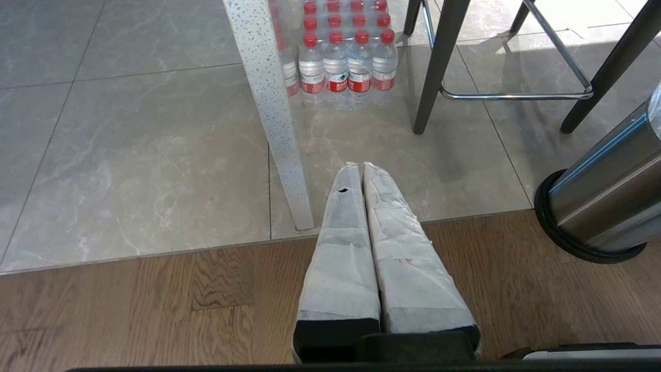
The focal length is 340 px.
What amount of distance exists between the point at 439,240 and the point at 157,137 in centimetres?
77.7

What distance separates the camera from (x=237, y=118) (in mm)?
944

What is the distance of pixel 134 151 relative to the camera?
0.90 m

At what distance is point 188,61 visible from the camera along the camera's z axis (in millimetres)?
1076

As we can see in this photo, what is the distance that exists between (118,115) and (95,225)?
1.146ft

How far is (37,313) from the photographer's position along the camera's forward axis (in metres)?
0.69

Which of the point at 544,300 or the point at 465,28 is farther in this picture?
the point at 465,28

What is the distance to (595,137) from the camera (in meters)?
0.87

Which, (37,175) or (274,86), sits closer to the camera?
(274,86)

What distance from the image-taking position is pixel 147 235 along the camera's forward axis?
0.77 metres

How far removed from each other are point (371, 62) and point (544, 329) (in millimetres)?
690

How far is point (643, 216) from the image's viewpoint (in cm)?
56.5

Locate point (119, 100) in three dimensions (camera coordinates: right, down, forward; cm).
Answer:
(-62.4, -27.0, 99.5)

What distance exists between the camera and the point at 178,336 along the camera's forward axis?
2.168 feet

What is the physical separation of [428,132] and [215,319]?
26.82 inches

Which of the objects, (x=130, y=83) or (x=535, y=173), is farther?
(x=130, y=83)

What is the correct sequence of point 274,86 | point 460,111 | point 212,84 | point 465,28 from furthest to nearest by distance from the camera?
point 465,28, point 212,84, point 460,111, point 274,86

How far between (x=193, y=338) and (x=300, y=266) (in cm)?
24.9

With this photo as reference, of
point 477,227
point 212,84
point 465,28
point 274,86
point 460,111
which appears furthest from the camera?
point 465,28

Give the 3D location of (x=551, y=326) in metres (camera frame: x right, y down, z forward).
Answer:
(0.429, 0.261, 0.651)

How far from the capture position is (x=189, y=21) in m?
1.18

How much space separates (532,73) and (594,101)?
0.881 feet

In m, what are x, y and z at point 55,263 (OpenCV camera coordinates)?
(-0.608, 0.159, 0.744)
